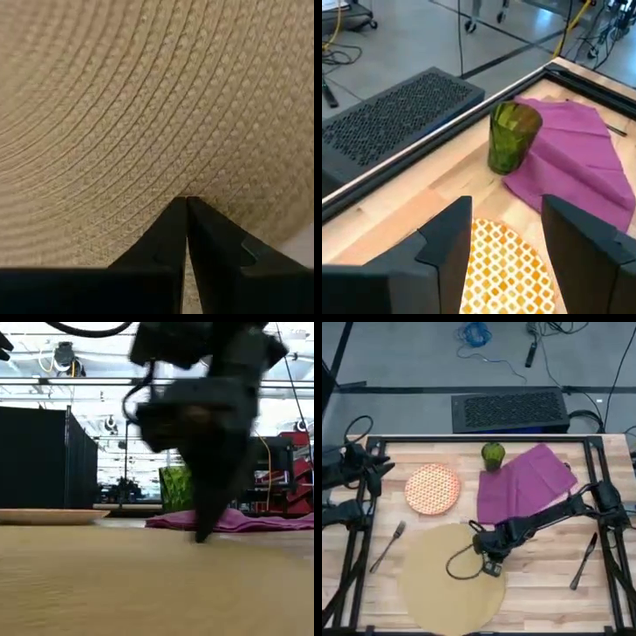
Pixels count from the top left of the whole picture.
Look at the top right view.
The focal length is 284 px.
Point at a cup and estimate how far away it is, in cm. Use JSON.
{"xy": [513, 137], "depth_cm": 46.2}
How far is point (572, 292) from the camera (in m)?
0.080
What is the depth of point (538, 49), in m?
2.905
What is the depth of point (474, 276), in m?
0.387
